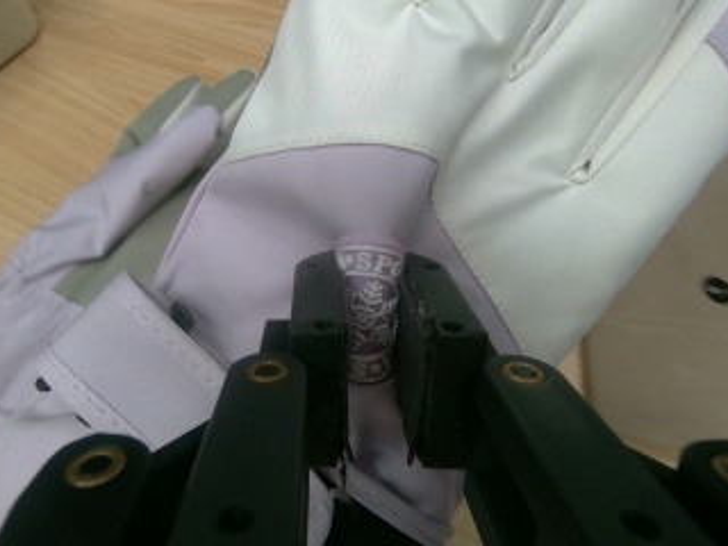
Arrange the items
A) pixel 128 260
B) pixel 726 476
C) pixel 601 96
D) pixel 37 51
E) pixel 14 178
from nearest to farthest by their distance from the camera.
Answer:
pixel 726 476, pixel 601 96, pixel 128 260, pixel 14 178, pixel 37 51

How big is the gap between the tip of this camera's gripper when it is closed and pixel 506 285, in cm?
4.5

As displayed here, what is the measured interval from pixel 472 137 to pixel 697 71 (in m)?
0.06

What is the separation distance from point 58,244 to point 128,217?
0.04 m

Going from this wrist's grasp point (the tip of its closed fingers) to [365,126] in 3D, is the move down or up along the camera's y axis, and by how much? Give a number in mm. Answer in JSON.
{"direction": "up", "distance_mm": 35}

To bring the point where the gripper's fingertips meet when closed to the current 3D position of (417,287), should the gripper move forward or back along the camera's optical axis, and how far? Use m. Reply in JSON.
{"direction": "back", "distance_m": 0.021}

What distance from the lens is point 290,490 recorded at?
50 millimetres

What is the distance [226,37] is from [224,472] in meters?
0.39

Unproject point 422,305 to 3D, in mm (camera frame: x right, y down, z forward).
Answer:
(10, 6, 86)

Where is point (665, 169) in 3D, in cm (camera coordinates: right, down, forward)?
(7.2, -2.5, 12.6)

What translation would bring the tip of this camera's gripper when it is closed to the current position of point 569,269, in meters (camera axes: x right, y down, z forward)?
(0.056, -0.007, 0.023)

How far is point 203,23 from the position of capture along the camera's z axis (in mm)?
382

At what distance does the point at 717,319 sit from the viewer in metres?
0.24

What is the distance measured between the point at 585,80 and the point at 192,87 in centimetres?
26.1

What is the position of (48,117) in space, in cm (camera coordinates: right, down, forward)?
(-22.6, -11.2, 33.3)

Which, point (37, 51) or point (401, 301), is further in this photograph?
point (37, 51)

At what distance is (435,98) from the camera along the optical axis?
0.323 feet

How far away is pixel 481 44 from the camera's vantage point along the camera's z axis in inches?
3.97

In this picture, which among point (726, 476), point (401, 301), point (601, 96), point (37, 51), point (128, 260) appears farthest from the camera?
point (37, 51)

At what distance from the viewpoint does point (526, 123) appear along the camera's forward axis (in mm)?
115

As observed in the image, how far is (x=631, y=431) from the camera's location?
0.715 feet

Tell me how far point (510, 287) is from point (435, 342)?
66 millimetres

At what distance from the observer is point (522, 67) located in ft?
0.36

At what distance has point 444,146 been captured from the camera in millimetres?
100

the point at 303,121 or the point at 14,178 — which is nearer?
the point at 303,121

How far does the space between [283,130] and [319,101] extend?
0.01 meters
